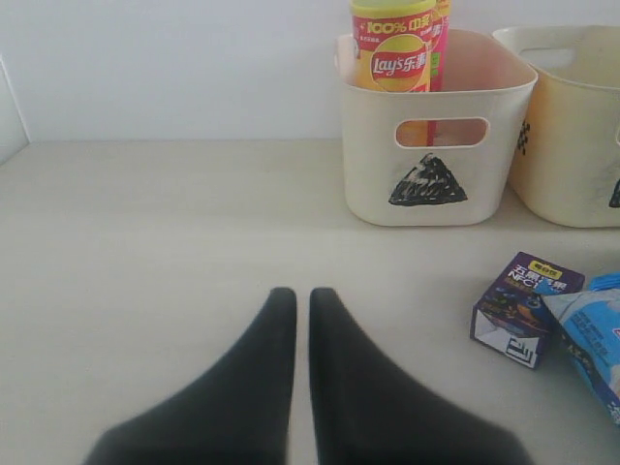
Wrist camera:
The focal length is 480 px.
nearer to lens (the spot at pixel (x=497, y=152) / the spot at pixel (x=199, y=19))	the spot at pixel (x=497, y=152)
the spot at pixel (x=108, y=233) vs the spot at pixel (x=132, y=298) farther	the spot at pixel (x=108, y=233)
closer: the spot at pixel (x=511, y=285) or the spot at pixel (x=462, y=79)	the spot at pixel (x=511, y=285)
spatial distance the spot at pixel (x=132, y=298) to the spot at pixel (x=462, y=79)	45.7 cm
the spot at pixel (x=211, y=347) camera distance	36.1 cm
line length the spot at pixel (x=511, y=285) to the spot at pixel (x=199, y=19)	48.9 cm
